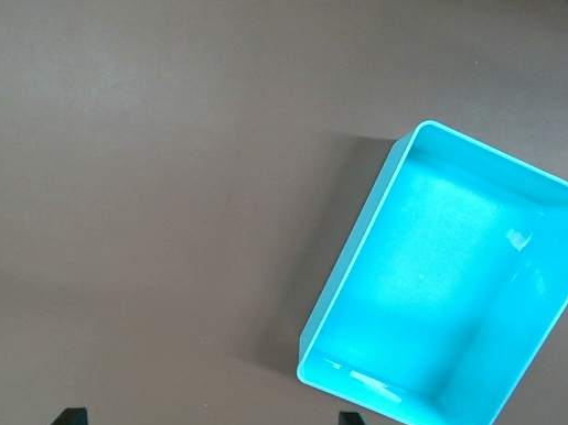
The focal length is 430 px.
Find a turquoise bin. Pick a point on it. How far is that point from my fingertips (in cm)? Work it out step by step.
Where the fingertips would meet: at (217, 421), depth ~ 16.4 cm
Turquoise bin: at (469, 252), depth ~ 56.4 cm
Forward = object depth - fingertip depth = 56.4 - 16.4 = 40.0 cm
Right of the fingertips ~ 30.9 cm
Down from the fingertips ~ -7.8 cm
Straight-line distance = sqrt(forward**2 + right**2 + down**2) = sqrt(40.0**2 + 30.9**2 + (-7.8)**2) = 51.1 cm
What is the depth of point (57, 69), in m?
0.538
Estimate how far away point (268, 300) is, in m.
0.587
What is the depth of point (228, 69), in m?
0.530
